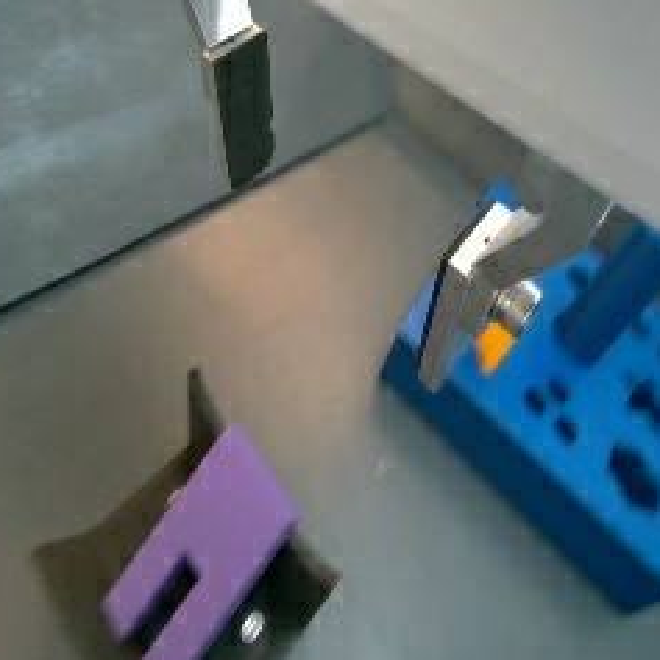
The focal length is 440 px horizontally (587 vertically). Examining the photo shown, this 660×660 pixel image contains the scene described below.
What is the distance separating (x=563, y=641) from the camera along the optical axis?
0.310 metres

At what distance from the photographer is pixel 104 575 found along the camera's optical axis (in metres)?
0.243

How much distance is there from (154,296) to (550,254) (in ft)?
1.075

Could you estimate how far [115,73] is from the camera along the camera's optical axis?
36.0 cm

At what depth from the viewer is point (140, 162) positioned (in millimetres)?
374

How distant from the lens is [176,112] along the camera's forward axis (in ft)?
1.297

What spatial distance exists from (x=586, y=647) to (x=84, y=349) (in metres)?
0.400

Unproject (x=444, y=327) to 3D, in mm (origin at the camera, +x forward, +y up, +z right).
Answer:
(116, 1, 30)

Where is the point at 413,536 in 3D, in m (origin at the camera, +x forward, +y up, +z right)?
(0.318, -0.113, 0.061)

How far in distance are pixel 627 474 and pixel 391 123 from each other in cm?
40.3

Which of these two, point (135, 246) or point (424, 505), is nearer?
point (424, 505)

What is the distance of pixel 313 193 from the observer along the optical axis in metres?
0.473

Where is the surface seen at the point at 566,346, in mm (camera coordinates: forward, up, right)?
(377, -11, 202)

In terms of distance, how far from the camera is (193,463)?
29.4 centimetres

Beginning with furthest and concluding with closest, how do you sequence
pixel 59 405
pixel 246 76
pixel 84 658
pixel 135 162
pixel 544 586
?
pixel 135 162 > pixel 544 586 > pixel 59 405 > pixel 84 658 > pixel 246 76

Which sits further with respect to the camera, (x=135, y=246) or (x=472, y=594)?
(x=135, y=246)

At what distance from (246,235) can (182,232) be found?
6.0 cm

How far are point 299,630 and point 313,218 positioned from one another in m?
0.296

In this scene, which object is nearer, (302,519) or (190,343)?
(302,519)

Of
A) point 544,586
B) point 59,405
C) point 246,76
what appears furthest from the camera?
point 544,586

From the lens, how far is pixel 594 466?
32.6cm

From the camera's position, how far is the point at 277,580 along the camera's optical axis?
0.266m

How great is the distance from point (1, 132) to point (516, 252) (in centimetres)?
36.7
